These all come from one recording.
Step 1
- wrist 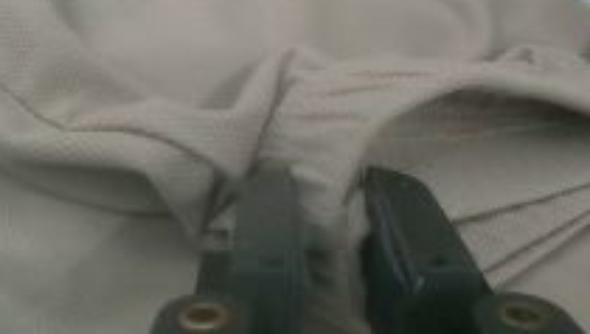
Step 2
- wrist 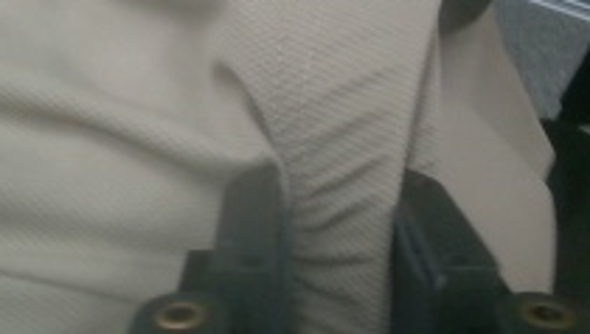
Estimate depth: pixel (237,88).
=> The camera sees pixel (237,88) at a depth of 12.9 centimetres.
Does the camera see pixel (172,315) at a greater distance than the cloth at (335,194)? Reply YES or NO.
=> NO
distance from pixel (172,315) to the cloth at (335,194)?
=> A straight line from pixel (172,315) to the cloth at (335,194) would be 4.0 centimetres long.
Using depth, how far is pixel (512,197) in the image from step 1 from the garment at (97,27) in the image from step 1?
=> Measured in 3D, the distance from pixel (512,197) in the image from step 1 to the garment at (97,27) in the image from step 1 is 10.3 centimetres.
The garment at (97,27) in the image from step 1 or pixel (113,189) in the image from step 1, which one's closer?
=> In the comparison between pixel (113,189) in the image from step 1 and the garment at (97,27) in the image from step 1, the closer to the camera is pixel (113,189) in the image from step 1.
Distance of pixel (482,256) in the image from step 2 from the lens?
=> As far as I can tell, pixel (482,256) in the image from step 2 is 8.0 centimetres from the camera.
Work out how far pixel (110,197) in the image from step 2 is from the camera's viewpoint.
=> From where the picture was taken, pixel (110,197) in the image from step 2 is about 11.2 centimetres away.
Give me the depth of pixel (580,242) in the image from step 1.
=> Pixel (580,242) in the image from step 1 appears at a camera distance of 13.9 centimetres.
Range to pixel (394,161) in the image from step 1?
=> Along the camera's viewing axis, pixel (394,161) in the image from step 1 is 13.2 centimetres out.
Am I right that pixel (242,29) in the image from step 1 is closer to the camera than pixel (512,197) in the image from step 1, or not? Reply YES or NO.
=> NO
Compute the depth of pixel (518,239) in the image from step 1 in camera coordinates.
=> Pixel (518,239) in the image from step 1 lies at roughly 12.9 centimetres from the camera.
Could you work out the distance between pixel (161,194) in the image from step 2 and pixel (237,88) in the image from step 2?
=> The direct distance between pixel (161,194) in the image from step 2 and pixel (237,88) in the image from step 2 works out to 2.9 centimetres.
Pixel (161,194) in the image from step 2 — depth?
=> In camera coordinates, pixel (161,194) in the image from step 2 has a depth of 11.6 centimetres.
